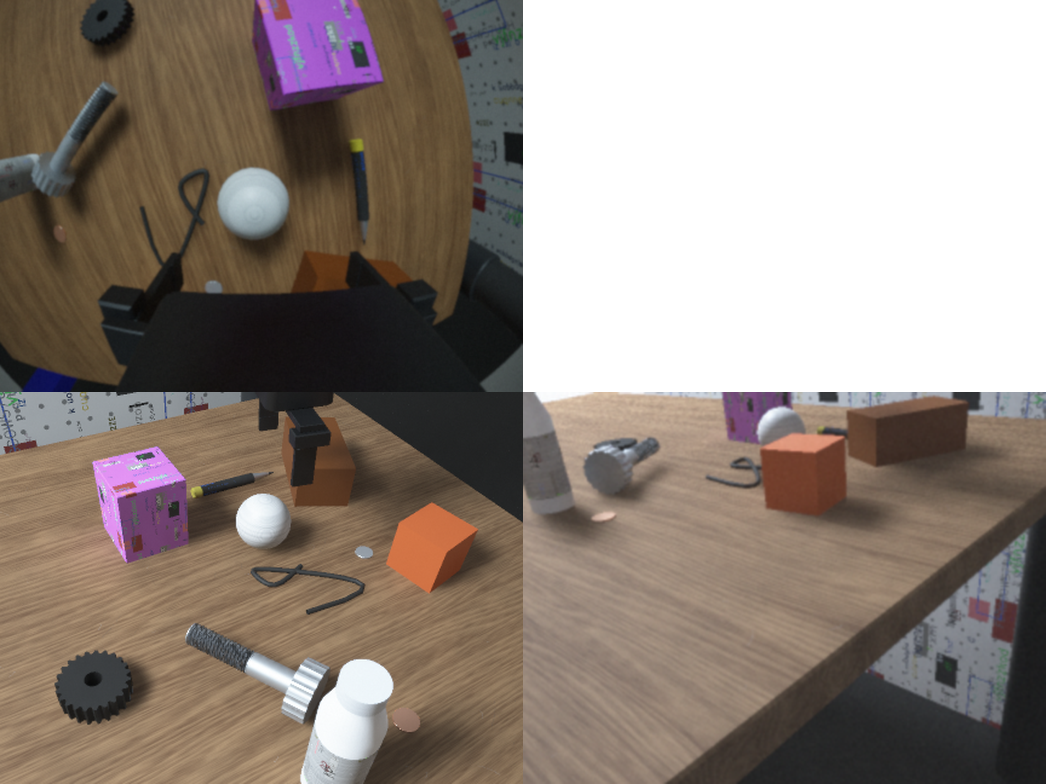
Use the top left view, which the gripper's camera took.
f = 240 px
Operator: Along the tool's pointing axis, how far past the tip is the coin near (213,288) in cm? Just the number.
Robot: 10.2
Operator: Describe the move, relative to the hand, that would put the fingertips at the marker. In cm, please.
Robot: right: 9.4, up: 3.2 and forward: 8.9
Operator: Q: in the end effector's frame, how should the end effector translate to align with the bolt in cm?
Robot: left: 19.6 and up: 5.3
Operator: For the fingertips to meet the box near (312,46), what sideways, vertical and forward/back shift is required in cm?
Robot: right: 2.6, up: 12.4 and forward: 1.5
Operator: Determine if the end effector, advanced 16 cm along its pointing direction, would still be short of the gear.
Robot: No.
